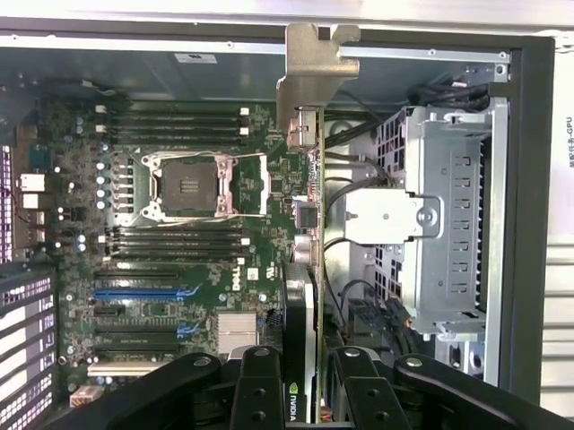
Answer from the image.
Compared with the spot at (362, 66), is the spot at (94, 171) closer to the camera? Answer yes or no. no
I need the actual distance from the spot at (474, 291) to the spot at (362, 66), not the on-screen one. Use cm. 21.9 centimetres
Tell me the distance from the camera to the spot at (474, 291). Use cm. 31.7 centimetres
Say the depth of the spot at (165, 368). Use cm. 9.4 centimetres
Where along the depth axis is the spot at (510, 241), counting from the camera in cm? 24.6 centimetres
What is the distance between the spot at (311, 85) and the spot at (94, 171), measured point to point in cm? 32.8 centimetres
